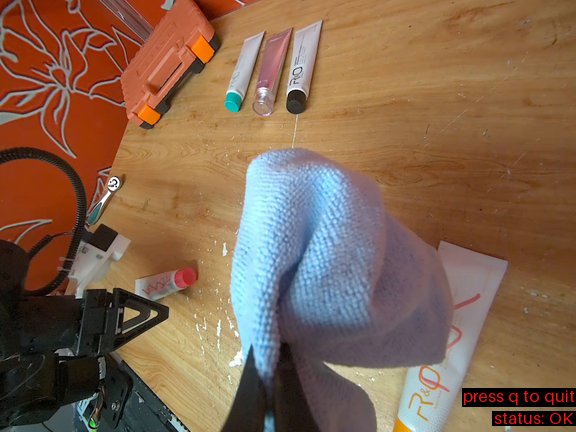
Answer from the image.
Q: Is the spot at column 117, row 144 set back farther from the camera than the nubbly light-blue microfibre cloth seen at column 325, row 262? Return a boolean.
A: True
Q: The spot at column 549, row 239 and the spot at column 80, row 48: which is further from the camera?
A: The spot at column 80, row 48.
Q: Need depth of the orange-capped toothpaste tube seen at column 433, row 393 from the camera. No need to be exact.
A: About 8 inches.
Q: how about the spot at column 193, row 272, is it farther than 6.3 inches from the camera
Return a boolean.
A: True
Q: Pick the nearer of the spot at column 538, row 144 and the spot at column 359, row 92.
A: The spot at column 538, row 144.
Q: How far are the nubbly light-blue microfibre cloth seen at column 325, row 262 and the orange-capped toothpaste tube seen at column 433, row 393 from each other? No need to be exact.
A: About 8 inches.
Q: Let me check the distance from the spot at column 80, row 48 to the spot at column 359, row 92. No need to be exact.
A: About 28 inches.
